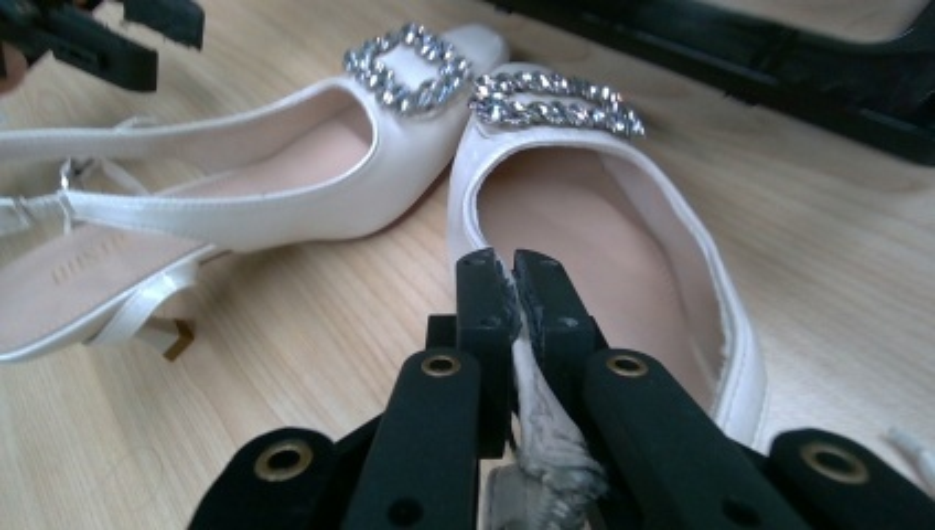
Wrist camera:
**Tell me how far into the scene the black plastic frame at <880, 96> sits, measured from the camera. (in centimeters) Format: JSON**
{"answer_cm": 16.0}

